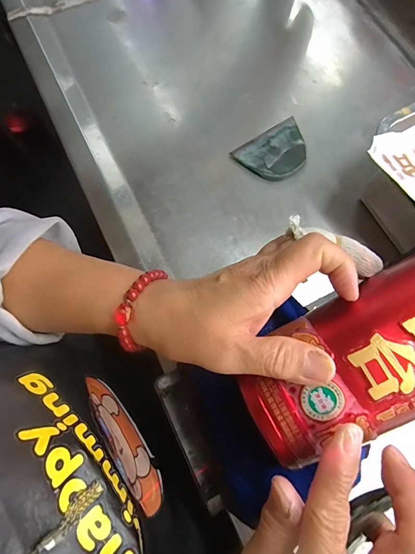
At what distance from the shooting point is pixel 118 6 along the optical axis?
0.44 m

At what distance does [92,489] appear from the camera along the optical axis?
192mm

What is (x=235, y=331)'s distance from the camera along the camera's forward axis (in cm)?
19.1

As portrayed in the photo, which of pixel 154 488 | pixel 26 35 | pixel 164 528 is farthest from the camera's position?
pixel 26 35

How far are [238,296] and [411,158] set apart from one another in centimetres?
23.6

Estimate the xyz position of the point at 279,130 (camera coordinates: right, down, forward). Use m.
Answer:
(0.081, -0.164, 0.382)

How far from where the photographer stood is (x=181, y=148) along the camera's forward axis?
2.329ft

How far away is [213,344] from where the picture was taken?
0.607 feet

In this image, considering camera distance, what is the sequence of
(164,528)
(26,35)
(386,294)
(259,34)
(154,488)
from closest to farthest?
1. (386,294)
2. (164,528)
3. (154,488)
4. (26,35)
5. (259,34)

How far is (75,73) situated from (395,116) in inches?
15.42

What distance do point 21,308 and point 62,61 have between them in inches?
13.93

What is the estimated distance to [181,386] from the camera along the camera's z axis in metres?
0.28

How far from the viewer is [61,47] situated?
16.87 inches

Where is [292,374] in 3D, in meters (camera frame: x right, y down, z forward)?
(0.045, 0.052, 0.182)

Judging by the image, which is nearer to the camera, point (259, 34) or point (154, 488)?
point (154, 488)

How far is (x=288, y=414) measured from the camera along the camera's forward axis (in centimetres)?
18.9

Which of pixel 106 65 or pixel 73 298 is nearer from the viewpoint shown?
pixel 73 298

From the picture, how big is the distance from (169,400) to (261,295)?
0.463ft

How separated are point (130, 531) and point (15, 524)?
6.4cm

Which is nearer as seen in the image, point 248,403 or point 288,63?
point 248,403

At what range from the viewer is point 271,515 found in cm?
18.0

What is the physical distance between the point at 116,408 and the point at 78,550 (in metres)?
0.15

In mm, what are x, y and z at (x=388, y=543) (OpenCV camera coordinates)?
(84, 124, 159)
